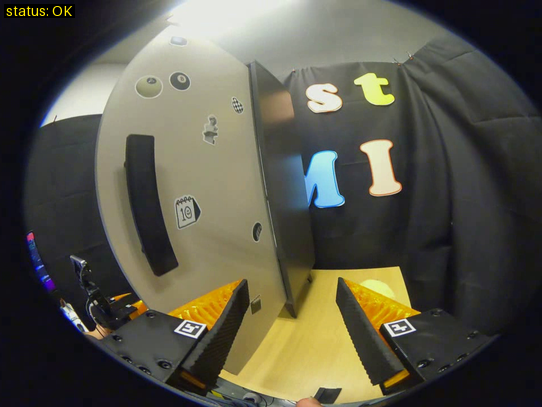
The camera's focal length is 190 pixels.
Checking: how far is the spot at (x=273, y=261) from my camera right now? Somewhere near 0.453 m.
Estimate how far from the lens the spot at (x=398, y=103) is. Approximately 0.677 m.
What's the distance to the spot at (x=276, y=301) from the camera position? Its depth is about 0.439 m.
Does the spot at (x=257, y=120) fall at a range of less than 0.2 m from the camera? Nope.
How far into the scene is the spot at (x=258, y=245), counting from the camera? Around 0.402 m.
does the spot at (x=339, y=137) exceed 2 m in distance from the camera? Nope.
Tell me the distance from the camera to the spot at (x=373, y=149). The depth is 0.771 m.
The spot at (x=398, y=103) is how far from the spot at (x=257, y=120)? roughly 0.876 m
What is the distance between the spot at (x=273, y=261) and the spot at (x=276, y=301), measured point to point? Estimated: 0.140 m.
